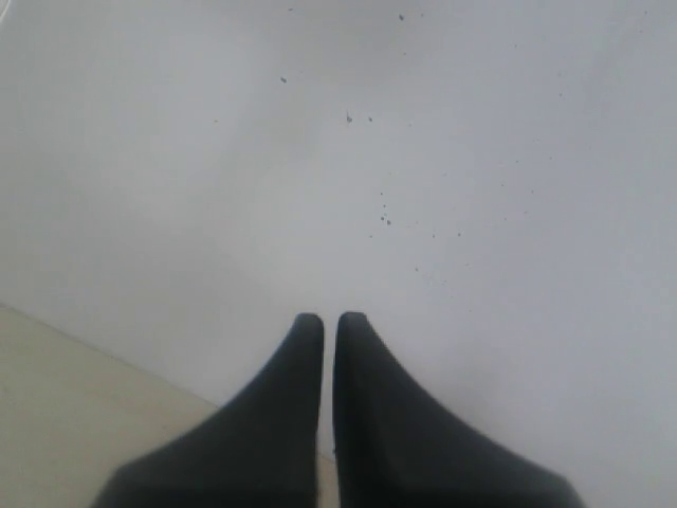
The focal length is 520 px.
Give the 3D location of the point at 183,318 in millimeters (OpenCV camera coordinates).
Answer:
(-199, 114, 680)

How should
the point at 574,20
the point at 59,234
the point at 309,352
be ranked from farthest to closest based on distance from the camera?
the point at 59,234, the point at 574,20, the point at 309,352

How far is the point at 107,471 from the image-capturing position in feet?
1.636

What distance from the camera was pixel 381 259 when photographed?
0.643m

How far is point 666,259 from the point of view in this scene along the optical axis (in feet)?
2.017

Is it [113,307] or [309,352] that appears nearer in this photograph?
[309,352]

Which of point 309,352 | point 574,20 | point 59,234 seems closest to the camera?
point 309,352

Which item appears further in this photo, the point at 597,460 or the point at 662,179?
the point at 597,460

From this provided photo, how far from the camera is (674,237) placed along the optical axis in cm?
60.9

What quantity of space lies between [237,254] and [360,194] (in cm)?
17.4

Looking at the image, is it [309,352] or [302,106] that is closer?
[309,352]

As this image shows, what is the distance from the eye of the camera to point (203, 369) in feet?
2.260

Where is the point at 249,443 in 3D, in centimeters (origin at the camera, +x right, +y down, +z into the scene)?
(-1.1, 2.6, 6.5)

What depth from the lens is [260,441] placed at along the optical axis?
0.215ft

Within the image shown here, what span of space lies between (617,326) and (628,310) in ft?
0.078

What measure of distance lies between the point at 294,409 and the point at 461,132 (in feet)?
1.873

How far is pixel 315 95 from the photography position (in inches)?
24.33

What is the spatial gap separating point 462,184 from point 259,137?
25.1cm

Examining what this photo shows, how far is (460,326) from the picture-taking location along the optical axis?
0.651m

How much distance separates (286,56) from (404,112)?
0.504 feet

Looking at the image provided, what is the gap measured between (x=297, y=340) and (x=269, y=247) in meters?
0.557

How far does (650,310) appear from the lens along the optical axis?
24.81 inches

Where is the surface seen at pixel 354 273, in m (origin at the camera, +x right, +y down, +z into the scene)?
(0.023, 0.054, 0.649)
